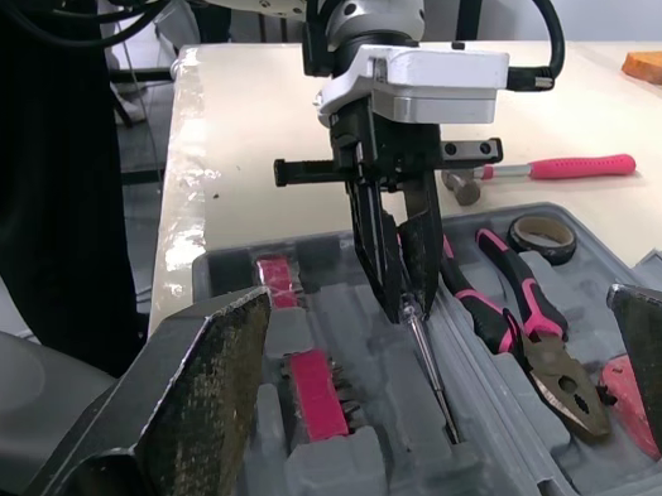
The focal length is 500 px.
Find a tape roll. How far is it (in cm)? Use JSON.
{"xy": [545, 234], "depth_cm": 32.3}
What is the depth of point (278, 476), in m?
0.192
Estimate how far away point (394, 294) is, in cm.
24.0
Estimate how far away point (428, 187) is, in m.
0.236
